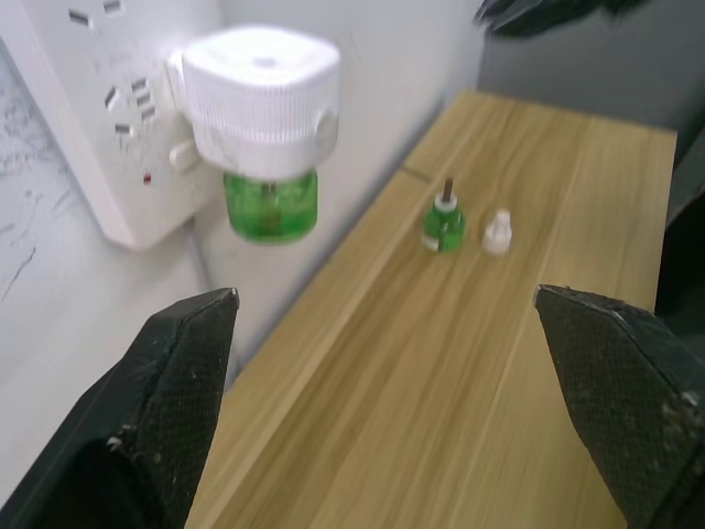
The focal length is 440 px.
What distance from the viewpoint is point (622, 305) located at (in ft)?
0.254

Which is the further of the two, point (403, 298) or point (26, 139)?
point (403, 298)

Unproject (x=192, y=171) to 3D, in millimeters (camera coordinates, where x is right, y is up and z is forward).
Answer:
(-77, 44, 210)

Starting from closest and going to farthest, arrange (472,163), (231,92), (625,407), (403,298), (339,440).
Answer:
(625,407)
(231,92)
(339,440)
(403,298)
(472,163)

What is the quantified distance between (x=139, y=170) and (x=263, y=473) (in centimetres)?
24.0

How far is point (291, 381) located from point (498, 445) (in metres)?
0.171

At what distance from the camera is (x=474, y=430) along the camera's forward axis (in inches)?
12.95

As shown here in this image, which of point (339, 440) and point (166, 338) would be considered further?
point (339, 440)

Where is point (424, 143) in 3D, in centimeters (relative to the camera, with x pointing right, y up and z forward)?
(10.1, 16.2, 59.6)

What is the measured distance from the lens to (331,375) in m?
0.370

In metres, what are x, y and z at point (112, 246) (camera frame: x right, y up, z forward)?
(-0.119, 0.008, 0.217)

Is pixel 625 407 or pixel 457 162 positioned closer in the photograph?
pixel 625 407

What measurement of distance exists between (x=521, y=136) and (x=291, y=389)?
0.456m

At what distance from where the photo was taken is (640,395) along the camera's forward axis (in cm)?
6.7

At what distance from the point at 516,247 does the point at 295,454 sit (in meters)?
0.295

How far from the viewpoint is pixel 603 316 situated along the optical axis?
0.249 ft

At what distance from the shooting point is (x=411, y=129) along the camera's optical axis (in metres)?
0.611

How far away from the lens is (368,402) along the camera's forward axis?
351mm

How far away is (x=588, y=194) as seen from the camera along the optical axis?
0.505 metres

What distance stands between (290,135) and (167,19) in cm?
7.2

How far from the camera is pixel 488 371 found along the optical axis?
36.0 centimetres

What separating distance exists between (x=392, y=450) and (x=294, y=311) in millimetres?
159

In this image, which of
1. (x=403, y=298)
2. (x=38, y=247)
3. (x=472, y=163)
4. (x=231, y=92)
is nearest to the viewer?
(x=231, y=92)
